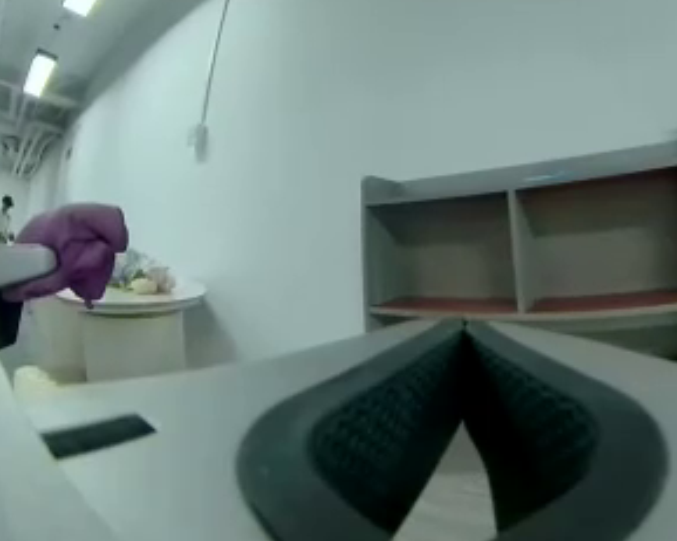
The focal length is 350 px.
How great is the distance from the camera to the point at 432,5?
0.721 meters

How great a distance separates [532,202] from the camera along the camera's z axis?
61.0 cm

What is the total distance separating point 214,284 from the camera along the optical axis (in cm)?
140.9

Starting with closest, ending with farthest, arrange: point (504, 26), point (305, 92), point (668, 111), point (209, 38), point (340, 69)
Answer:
point (668, 111) < point (504, 26) < point (340, 69) < point (305, 92) < point (209, 38)

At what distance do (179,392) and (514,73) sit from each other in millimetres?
785

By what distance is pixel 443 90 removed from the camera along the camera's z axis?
0.723 meters

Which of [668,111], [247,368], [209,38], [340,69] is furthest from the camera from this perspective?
[209,38]

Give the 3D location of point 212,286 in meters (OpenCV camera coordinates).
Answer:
(-0.473, 0.073, 1.423)

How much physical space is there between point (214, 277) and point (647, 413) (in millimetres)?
1450

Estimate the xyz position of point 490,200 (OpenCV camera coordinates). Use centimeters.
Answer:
(30.8, -13.4, 67.3)

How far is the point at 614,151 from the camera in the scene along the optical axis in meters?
0.492

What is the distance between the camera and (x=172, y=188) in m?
1.671

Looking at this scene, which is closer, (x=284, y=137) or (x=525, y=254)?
(x=525, y=254)

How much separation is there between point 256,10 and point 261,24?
10.9 centimetres

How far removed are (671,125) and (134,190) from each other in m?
2.405

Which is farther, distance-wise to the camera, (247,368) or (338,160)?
(338,160)

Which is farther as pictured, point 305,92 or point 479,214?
point 305,92

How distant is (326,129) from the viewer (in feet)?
3.233

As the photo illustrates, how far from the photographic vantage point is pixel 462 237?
0.725 m

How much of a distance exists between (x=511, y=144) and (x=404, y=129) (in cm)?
28.3

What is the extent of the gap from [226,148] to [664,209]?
4.619 feet

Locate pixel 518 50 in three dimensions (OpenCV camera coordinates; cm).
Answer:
(37.4, -46.7, 58.6)

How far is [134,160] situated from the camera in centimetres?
205.8
